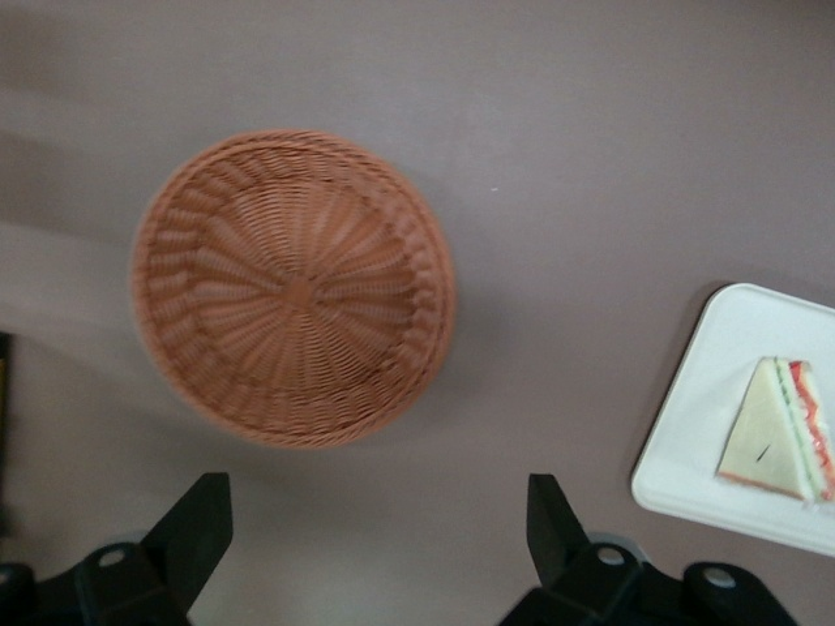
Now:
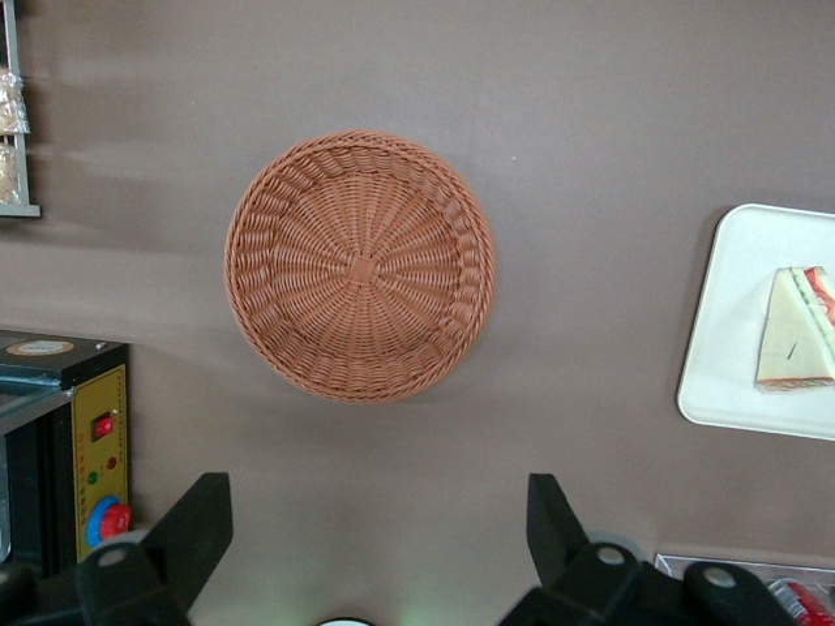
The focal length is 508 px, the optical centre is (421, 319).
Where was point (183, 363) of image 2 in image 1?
[76, 365]
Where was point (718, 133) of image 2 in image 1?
[725, 199]
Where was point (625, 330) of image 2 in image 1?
[588, 399]
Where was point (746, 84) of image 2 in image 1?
[766, 149]
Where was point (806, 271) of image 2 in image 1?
[792, 365]
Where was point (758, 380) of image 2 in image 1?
[720, 471]
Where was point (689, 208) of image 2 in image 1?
[680, 276]
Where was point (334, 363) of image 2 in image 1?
[253, 394]
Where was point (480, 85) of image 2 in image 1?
[468, 98]
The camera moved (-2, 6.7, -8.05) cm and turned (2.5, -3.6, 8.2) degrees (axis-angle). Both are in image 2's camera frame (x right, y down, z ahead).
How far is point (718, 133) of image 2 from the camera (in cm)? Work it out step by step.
Match in image 1: (725, 199)
Lens distortion: small
With the camera's turn undone = (725, 199) rotated by (-2.5, 3.6, -8.2) degrees = (747, 172)
Parallax in y = 172 − 133 = 39 px
Pixels from centre = 172 − 319 = -147 px
Depth = (focal length × move down − pixels from centre × move ahead) / parallax = (508 × 6.7 − (-147) × (-8.05)) / 39 = (3403.6 − 1183.35) / 39 = 2220.25 / 39 = 56.9 cm
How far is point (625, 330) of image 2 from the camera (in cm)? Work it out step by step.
Match in image 1: (588, 399)
Lens distortion: small
With the camera's turn undone = (588, 399) rotated by (-2.5, 3.6, -8.2) degrees = (637, 396)
Parallax in y = 396 − 330 = 66 px
Pixels from centre = 396 − 319 = 77 px
Depth = (focal length × move down − pixels from centre × move ahead) / parallax = (508 × 6.7 − 77 × (-8.05)) / 66 = (3403.6 − (-619.85)) / 66 = 4023.45 / 66 = 61.0 cm
